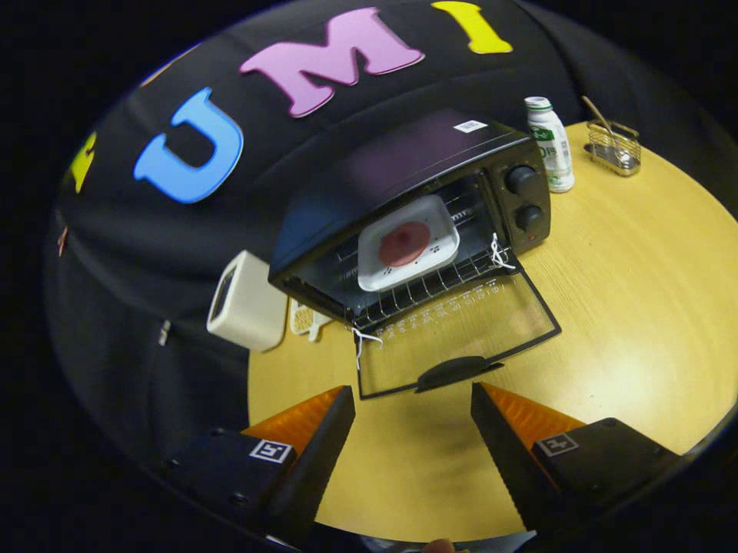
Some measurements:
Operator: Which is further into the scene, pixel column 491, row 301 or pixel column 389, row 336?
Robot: pixel column 389, row 336
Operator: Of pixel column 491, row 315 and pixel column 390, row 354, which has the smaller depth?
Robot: pixel column 491, row 315
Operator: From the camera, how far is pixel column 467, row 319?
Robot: 0.318 m
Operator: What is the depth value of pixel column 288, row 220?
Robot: 0.346 m
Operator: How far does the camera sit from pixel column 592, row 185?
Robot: 0.282 m
